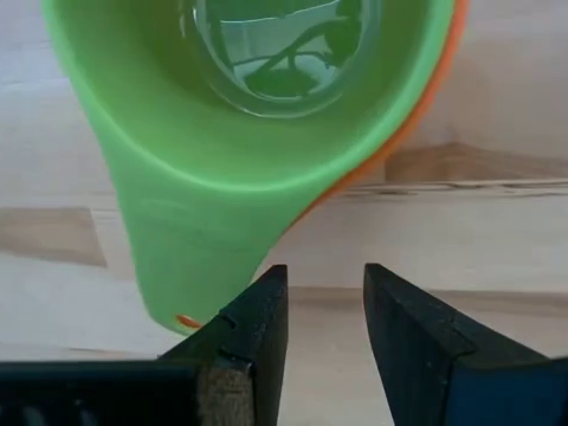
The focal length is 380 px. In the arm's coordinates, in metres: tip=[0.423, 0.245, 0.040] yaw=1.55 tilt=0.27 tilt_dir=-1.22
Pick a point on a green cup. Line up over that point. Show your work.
Green cup: at (262, 107)
Going straight down, the gripper lands at: (348, 216)
Offset right in the image ≈ -0.030 m
Offset up in the image ≈ 0.040 m
Image right, in the arm's axes = (cos(yaw), sin(yaw)) = (cos(1.55), sin(1.55)) = (0.021, 1.000)
Image up, in the arm's axes = (-sin(yaw), cos(yaw)) = (-1.000, 0.021)
Move = offset right × image right + offset up × image up = -0.030 × (0.021, 1.000) + 0.040 × (-1.000, 0.021) = (-0.041, -0.029) m
Goal = tip + move = (0.423, 0.245) + (-0.041, -0.029) = (0.382, 0.216) m
Length of the move = √((-0.041)² + (-0.029)²) = 0.050 m
Lined up before moving (within 0.02 m)? 0.050 ≥ 0.02, so no
